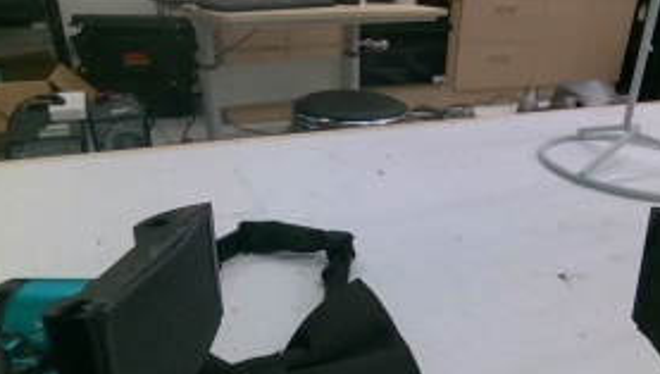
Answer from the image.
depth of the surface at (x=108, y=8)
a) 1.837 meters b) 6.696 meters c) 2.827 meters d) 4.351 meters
c

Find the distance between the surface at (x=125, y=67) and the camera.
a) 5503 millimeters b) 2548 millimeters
b

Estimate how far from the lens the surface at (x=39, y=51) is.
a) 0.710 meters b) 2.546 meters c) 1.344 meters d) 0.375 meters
b

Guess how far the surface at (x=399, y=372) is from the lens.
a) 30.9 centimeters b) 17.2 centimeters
b

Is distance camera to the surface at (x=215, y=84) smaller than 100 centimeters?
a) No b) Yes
a

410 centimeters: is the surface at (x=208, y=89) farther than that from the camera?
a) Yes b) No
b

